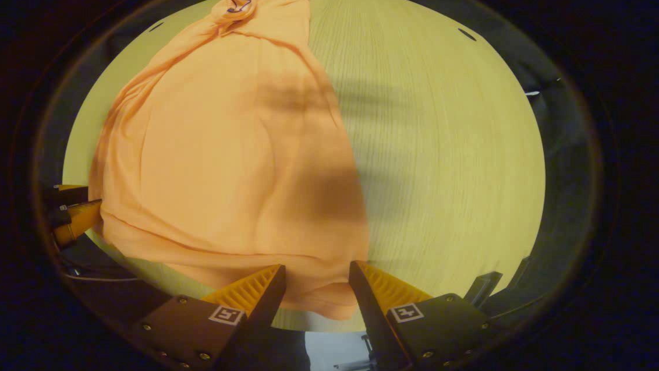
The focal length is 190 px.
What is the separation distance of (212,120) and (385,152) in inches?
5.16

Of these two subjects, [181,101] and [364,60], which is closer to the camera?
[181,101]

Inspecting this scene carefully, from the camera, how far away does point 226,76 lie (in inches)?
4.44

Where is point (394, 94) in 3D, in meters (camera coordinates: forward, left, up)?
(0.131, -0.056, 0.085)

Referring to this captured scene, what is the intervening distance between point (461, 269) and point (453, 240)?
4.4 centimetres

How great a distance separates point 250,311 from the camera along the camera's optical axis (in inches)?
2.69

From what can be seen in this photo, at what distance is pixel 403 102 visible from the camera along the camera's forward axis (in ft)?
0.43

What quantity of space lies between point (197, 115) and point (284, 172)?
0.09 m

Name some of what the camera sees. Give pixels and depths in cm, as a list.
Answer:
- shirt (221, 157): 11.3 cm

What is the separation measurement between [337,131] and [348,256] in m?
0.10

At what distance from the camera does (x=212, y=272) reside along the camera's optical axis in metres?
0.11

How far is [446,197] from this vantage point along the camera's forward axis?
0.13m

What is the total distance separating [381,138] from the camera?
0.13 metres

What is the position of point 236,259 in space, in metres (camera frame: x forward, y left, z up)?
(0.115, 0.068, -0.063)

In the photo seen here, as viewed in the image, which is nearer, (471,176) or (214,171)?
(214,171)

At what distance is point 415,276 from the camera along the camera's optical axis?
0.413 feet

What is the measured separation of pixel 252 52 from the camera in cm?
11.7
